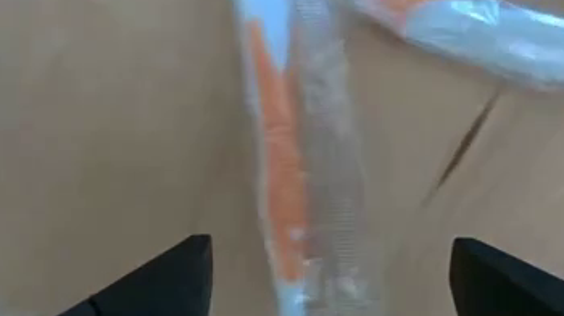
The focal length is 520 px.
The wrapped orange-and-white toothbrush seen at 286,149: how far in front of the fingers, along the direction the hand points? Still 2.3 cm.
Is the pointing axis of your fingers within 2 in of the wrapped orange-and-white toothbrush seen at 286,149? yes
